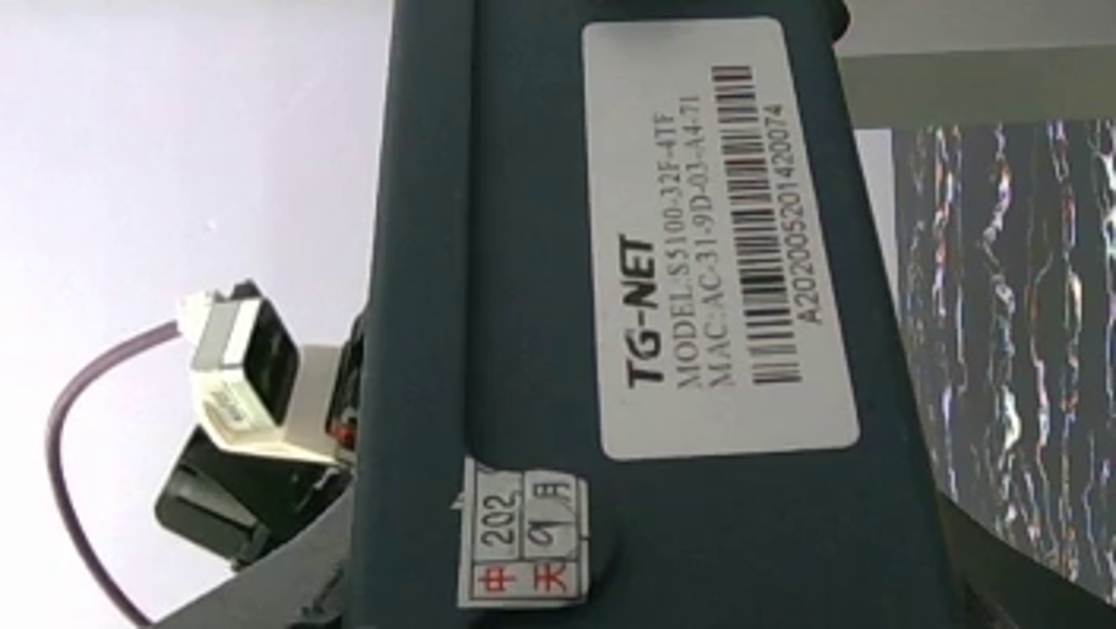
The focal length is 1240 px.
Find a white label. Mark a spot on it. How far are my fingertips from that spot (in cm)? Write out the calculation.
Where the fingertips would meet: pixel (652, 453), depth: about 14.9 cm
White label: pixel (722, 339), depth: about 10.1 cm
Ahead = object depth - fingertip depth = 10.1 - 14.9 = -4.8 cm
Right of the fingertips: about 0.6 cm
Down from the fingertips: about -1.5 cm
Total distance = sqrt(ahead^2 + right^2 + down^2) = sqrt((-4.8)^2 + 0.6^2 + (-1.5)^2) = 5.1 cm
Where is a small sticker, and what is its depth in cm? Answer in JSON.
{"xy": [523, 516], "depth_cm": 9.0}
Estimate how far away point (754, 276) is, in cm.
10.5
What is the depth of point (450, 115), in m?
0.114
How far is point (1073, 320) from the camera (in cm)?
71.5
